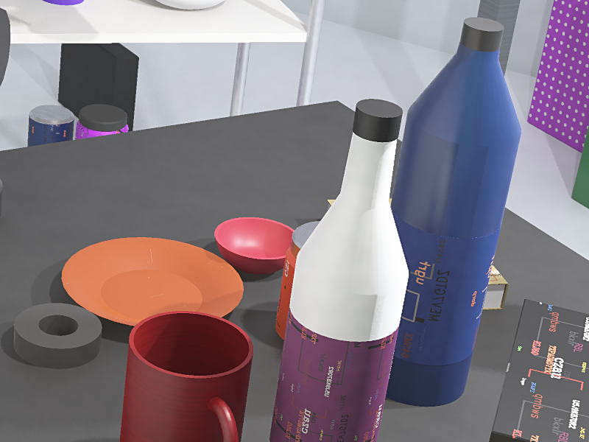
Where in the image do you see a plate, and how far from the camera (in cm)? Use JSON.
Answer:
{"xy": [150, 279], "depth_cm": 127.7}

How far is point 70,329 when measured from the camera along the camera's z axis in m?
1.179

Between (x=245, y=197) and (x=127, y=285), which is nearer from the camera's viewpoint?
(x=127, y=285)

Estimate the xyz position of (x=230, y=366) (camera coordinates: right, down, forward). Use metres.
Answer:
(-0.046, 0.104, 1.028)

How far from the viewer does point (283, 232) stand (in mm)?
1351

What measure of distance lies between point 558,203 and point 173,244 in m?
1.939

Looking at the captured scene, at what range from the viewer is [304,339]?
37.69 inches

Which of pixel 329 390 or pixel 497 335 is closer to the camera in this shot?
pixel 329 390

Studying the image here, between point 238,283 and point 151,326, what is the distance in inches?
10.09

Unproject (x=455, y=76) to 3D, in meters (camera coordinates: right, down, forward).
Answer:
(0.119, -0.107, 1.062)

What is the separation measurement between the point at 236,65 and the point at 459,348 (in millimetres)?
1242

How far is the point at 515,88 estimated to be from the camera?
3729mm

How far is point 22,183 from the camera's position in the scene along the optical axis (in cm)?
142.2

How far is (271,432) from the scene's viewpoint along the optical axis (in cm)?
101.9

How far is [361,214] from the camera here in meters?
0.926

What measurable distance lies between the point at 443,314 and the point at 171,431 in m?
0.260

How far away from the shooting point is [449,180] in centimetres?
107.0
